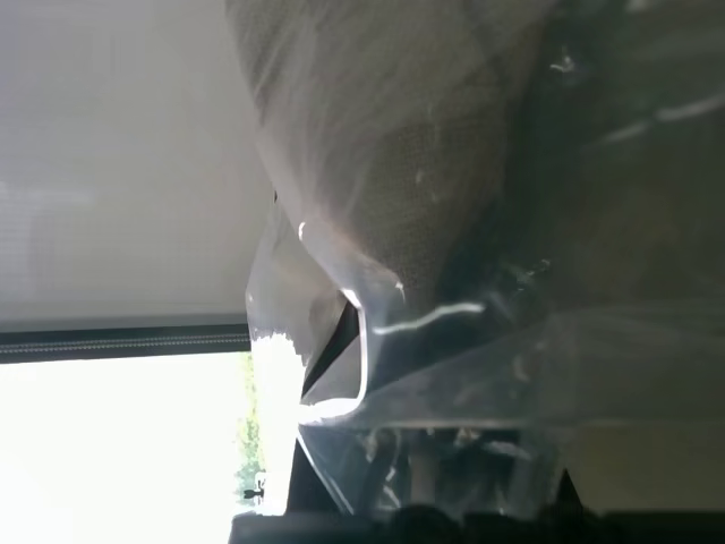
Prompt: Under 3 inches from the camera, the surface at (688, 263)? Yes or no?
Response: No.

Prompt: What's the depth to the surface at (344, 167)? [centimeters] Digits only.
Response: 10.0

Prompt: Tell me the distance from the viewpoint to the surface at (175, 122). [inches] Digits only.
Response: 19.2

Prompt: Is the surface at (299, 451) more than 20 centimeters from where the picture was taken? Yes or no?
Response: No.

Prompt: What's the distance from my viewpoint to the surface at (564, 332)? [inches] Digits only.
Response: 5.5

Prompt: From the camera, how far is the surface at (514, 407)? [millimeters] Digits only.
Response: 107

